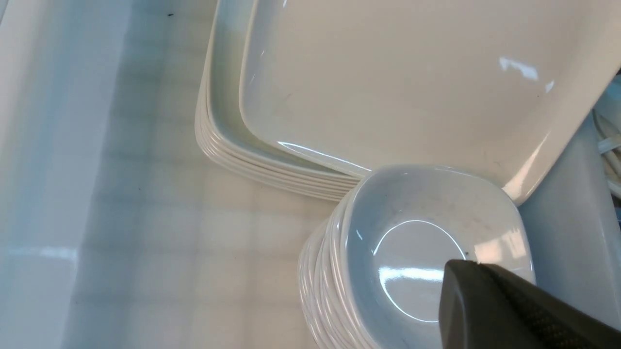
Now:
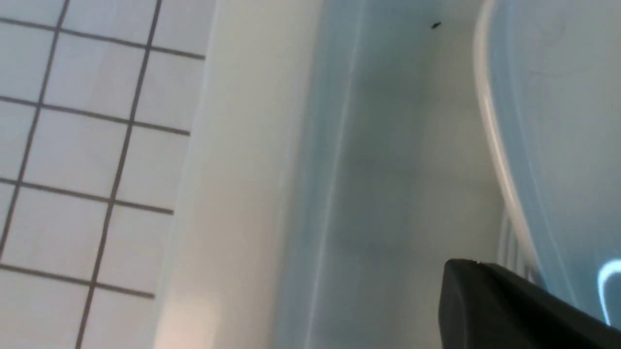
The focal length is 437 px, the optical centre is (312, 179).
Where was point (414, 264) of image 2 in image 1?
[166, 125]
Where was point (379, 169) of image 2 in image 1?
[145, 83]
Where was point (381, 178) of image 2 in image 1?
[147, 87]
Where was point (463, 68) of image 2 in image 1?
[189, 38]
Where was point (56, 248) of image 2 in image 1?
out of view
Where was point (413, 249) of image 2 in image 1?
[165, 119]
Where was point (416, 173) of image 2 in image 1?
[166, 84]
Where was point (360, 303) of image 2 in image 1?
[137, 144]
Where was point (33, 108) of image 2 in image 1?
out of view
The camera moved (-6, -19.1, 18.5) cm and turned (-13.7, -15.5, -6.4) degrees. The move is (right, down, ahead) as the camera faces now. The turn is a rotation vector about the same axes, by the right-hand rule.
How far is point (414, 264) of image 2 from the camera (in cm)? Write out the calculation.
Match in image 1: (166, 125)
Lens distortion: small
Corrected for the turn = (166, 125) rotated by (13.7, 15.5, 6.4) degrees = (297, 9)
Shift in y = 9 − 264 = -255 px
Pixels from centre = 9 − 179 = -170 px
Depth = (focal length × move down − pixels from centre × move ahead) ÷ shift = (437 × (-19.1) − (-170) × 18.5) ÷ (-255) = (-8346.7 − (-3145)) ÷ (-255) = -5201.7 ÷ (-255) = 20.4 cm
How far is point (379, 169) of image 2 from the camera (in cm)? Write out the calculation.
Match in image 1: (145, 83)
Lens distortion: small
Corrected for the turn = (145, 83) rotated by (13.7, 15.5, 6.4) degrees = (280, -38)
Shift in y = -38 − 169 = -207 px
Pixels from centre = -38 − 179 = -217 px
Depth = (focal length × move down − pixels from centre × move ahead) ÷ shift = (437 × (-19.1) − (-217) × 18.5) ÷ (-207) = (-8346.7 − (-4014.5)) ÷ (-207) = -4332.2 ÷ (-207) = 20.9 cm
